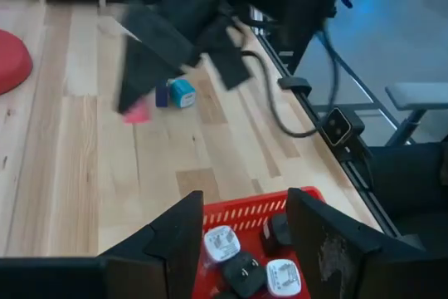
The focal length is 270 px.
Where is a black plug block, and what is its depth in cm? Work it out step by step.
Location: (242, 270)
Edge pixels: (230, 285), (259, 264)
Apparent span = √((259 − 230)² + (285 − 264)²) = 36 px
Real span ≈ 3.0 cm
Depth = focal length × real span / apparent span = 270 × 3.0 / 36 = 22.5 cm
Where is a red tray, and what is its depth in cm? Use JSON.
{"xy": [244, 213], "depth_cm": 26.3}
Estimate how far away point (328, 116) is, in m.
0.40
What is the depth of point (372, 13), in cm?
337.0
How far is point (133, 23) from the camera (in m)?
0.18
